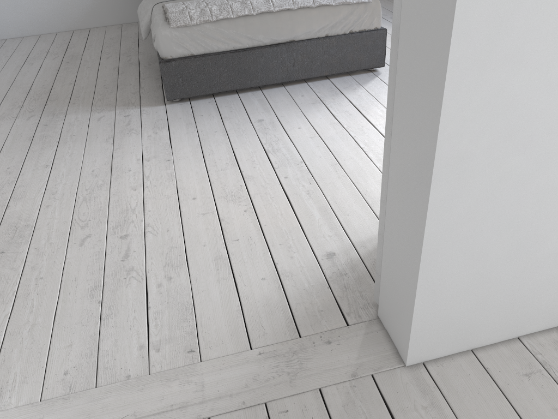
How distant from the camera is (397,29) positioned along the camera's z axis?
119 cm

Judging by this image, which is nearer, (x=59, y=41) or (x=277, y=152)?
(x=277, y=152)

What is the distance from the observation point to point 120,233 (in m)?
2.24

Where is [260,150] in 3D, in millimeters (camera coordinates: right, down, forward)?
(-109, -333, 2802)

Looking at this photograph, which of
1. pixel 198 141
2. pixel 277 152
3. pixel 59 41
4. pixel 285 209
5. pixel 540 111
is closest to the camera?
pixel 540 111

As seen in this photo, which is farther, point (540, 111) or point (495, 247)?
point (495, 247)

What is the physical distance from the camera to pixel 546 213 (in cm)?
131

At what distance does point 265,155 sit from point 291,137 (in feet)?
0.81

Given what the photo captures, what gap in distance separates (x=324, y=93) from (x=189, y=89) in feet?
3.11

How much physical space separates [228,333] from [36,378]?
25.6 inches

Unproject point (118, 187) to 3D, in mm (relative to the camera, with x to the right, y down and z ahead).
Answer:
(-851, -105, 2563)

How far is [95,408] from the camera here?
1503mm

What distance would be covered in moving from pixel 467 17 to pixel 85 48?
4.56 meters

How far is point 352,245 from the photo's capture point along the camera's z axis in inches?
81.1

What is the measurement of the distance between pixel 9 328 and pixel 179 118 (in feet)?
5.94

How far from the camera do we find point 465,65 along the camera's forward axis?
1.00 m

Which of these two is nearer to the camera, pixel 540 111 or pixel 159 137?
pixel 540 111

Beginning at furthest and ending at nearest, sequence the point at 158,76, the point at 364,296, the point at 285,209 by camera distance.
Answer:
the point at 158,76 > the point at 285,209 > the point at 364,296

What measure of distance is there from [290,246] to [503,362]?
918 millimetres

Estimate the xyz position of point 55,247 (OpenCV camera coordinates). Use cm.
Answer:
(-101, 18, 219)

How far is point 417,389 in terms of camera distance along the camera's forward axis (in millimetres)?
1488

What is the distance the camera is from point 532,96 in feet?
3.55

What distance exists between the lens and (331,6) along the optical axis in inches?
132
